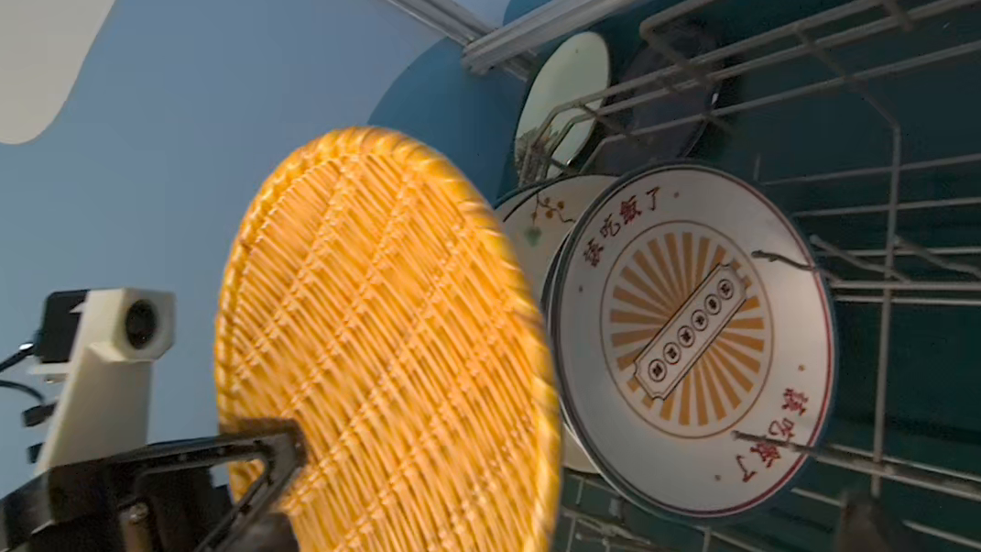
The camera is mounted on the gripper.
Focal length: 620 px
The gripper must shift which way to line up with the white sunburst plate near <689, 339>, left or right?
right
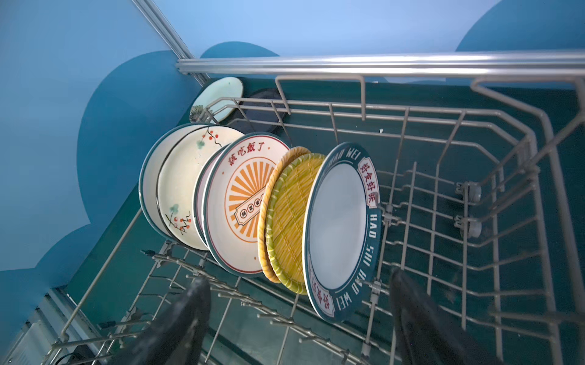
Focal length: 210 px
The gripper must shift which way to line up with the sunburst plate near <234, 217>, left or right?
left
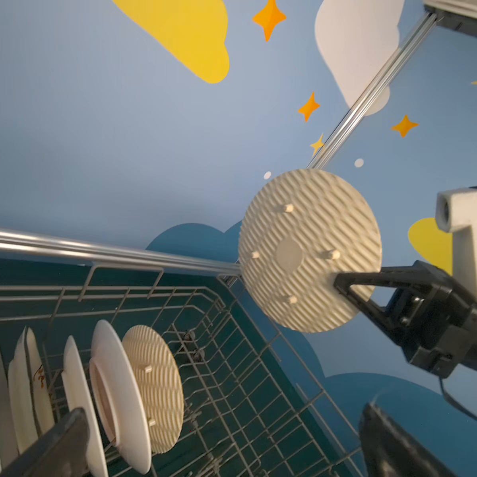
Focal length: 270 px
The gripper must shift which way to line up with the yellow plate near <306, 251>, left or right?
right
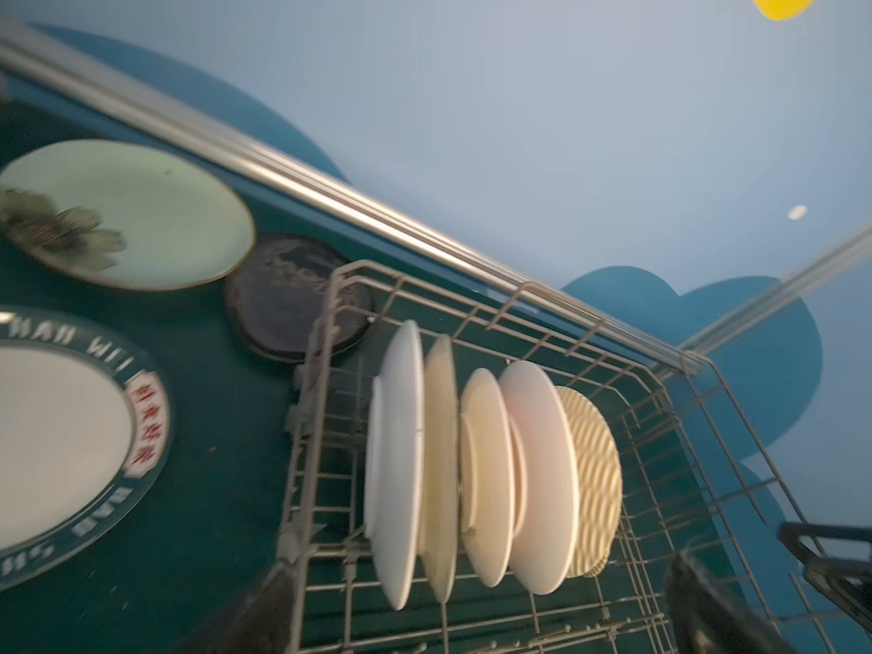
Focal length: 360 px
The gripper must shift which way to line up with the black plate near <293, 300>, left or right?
left
